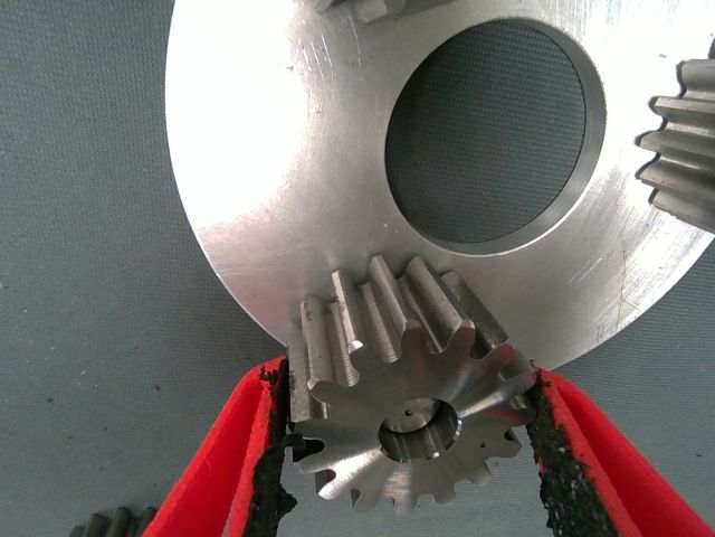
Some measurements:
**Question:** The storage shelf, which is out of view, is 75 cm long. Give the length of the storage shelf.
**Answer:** 75 cm

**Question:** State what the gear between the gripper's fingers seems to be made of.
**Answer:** It seems to be made of metal.

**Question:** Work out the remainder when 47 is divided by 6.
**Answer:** The remainder is 5

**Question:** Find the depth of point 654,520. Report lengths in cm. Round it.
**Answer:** 6

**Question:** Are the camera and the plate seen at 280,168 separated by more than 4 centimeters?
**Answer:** yes

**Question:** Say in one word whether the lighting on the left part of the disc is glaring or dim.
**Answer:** Glaring

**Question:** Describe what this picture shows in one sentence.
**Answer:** A gripper with red fingers holds a toothed gear above a large ring-shaped disc on a grey surface, with parts of other gears visible nearby.

